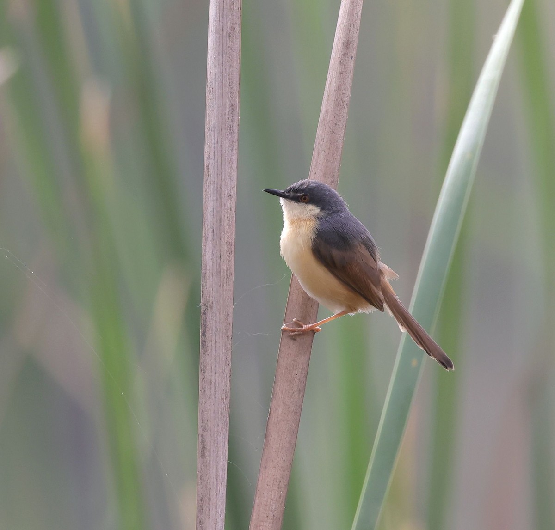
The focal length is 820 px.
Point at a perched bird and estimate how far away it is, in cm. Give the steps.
Pixel: (340, 262)
Edges: (270, 189), (447, 368)
Size in pixels = sqrt((447 - 270)^2 + (368 - 189)^2) = 252 px
Real size: about 11.3 cm
Depth = focal length * real size / size in pixels = 820 * 11.3 / 252 = 36.8 cm
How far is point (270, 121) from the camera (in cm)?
33.0
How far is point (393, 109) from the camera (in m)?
0.371
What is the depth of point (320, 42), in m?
0.329
